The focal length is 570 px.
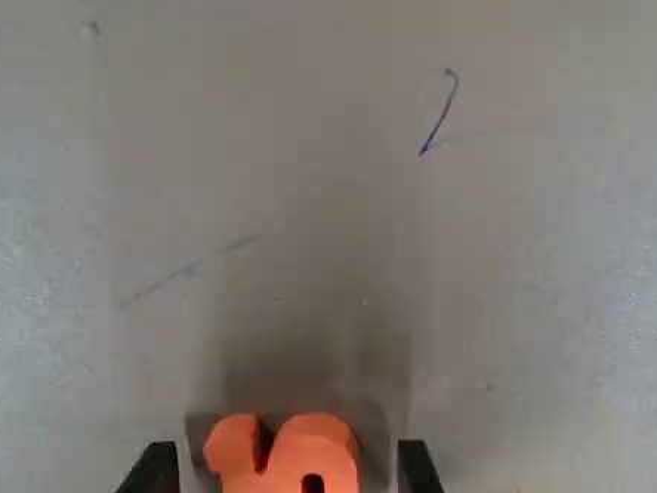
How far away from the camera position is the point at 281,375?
0.153 meters

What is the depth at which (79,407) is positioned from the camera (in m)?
0.156

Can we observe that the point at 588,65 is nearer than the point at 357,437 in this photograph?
Yes

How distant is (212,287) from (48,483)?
0.078 meters

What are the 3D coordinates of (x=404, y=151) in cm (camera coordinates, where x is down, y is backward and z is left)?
(-2.3, -14.0, -1.8)

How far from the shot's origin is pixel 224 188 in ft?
0.469

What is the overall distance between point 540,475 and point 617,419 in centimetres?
2.6

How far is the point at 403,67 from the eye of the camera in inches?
5.34

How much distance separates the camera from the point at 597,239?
0.466 feet

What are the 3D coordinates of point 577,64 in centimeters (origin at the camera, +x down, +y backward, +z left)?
(-4.2, -13.4, -5.8)

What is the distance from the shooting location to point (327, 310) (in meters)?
0.149

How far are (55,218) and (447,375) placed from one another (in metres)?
0.110

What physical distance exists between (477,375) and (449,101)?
2.78 inches

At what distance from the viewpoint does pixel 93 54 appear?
0.138 meters

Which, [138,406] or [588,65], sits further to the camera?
[138,406]

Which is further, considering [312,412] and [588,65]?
[312,412]

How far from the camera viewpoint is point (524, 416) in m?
0.152

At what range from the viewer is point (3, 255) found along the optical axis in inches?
5.85

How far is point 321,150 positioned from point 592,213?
6.8 cm

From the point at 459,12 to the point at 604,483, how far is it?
0.129m

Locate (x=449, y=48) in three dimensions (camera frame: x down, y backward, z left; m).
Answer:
(-0.046, -0.134, -0.028)
